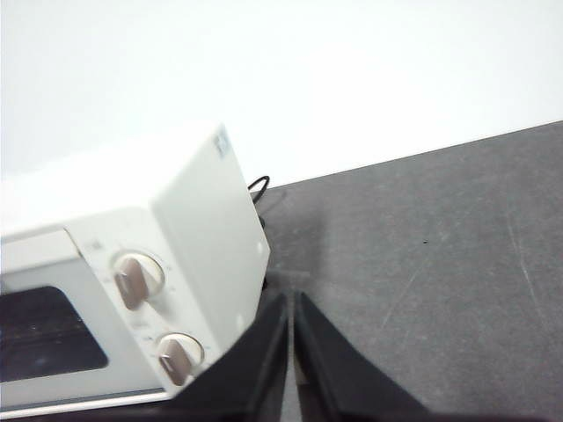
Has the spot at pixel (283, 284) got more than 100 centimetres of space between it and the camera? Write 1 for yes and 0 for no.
0
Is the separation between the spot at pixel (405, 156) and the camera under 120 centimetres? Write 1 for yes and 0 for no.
1
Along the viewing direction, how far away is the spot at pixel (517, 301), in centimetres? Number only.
35.8
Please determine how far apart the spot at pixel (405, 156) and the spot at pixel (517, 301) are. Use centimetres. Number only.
40.7
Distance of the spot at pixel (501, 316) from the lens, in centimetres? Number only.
34.8
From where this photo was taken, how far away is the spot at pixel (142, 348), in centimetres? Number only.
31.0
